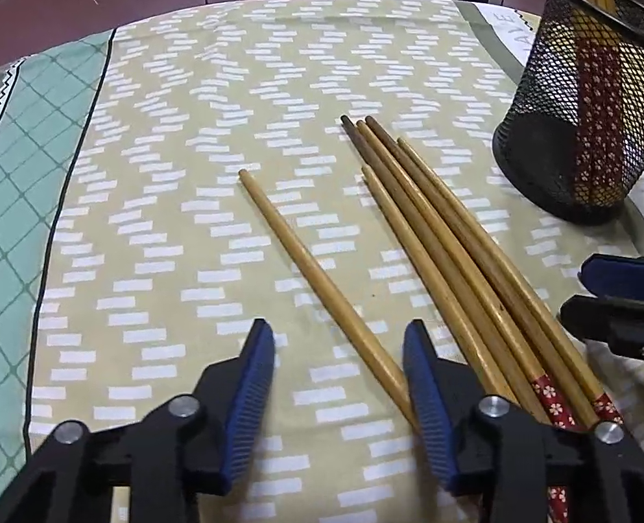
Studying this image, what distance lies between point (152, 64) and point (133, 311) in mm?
172

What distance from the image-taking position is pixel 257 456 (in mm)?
110

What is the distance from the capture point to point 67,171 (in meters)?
0.171

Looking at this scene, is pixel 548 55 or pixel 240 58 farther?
pixel 240 58

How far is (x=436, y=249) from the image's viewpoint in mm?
149

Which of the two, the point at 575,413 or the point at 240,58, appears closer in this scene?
the point at 575,413

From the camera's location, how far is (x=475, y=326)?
13.1 centimetres

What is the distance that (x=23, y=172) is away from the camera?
6.71 inches

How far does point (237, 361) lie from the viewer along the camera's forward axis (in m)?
0.101

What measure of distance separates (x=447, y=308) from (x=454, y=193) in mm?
62

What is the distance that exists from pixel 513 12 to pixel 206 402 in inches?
15.12

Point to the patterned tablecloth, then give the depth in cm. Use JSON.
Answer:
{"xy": [178, 124], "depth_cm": 18.9}

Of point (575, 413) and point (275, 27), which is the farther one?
point (275, 27)

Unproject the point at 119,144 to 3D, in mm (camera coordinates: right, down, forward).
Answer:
(-106, -58, 182)

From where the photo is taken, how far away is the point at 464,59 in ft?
0.790

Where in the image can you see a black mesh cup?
(600,124)

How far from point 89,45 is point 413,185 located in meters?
0.248

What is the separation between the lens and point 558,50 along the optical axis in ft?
0.409

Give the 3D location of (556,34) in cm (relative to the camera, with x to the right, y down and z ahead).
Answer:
(9.5, -9.1, 12.1)
